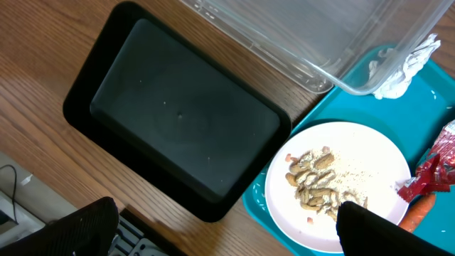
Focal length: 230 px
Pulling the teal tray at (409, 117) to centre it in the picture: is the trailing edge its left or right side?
right
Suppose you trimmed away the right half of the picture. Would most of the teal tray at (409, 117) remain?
no
